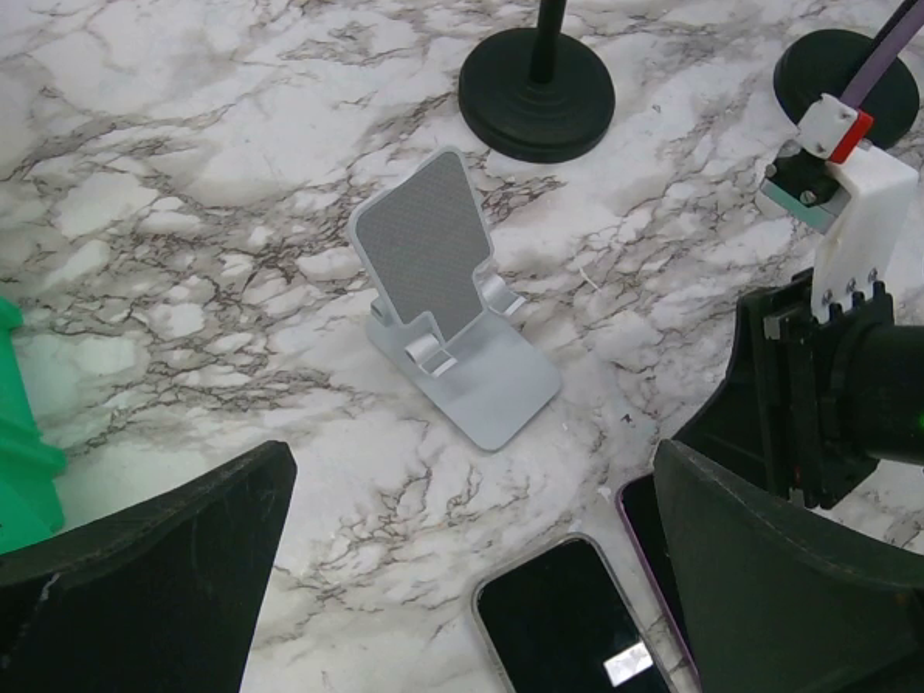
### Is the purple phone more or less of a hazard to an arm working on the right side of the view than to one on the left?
More

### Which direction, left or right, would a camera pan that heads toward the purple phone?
Right

